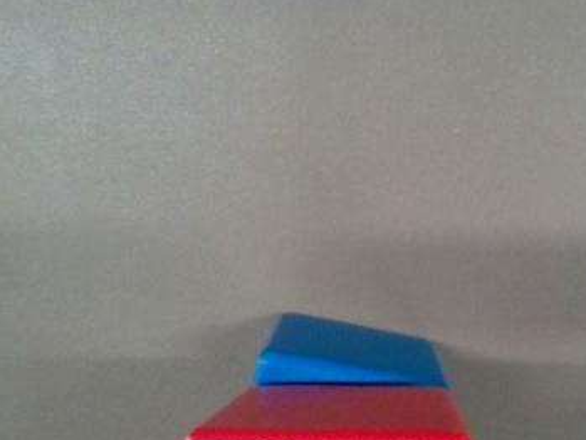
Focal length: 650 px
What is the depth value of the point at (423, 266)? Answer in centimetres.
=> The distance between the lens and the point at (423, 266) is 20.6 centimetres.
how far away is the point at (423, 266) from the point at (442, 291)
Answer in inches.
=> A straight line from the point at (442, 291) to the point at (423, 266) would be 0.4 inches long.
